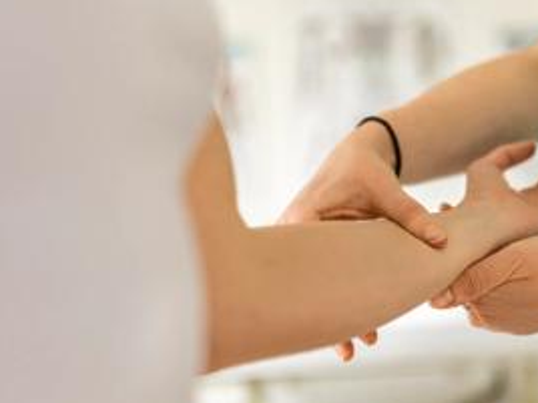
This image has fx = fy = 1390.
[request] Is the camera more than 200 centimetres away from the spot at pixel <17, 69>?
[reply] nope
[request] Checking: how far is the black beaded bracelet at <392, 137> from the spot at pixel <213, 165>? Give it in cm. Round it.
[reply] 31 centimetres
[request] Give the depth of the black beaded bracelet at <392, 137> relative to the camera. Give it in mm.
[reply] 1151 millimetres
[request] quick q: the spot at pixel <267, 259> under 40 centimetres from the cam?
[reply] nope
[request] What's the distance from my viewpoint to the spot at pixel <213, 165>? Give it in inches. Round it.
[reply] 34 inches
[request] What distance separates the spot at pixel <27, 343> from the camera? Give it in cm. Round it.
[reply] 71 centimetres
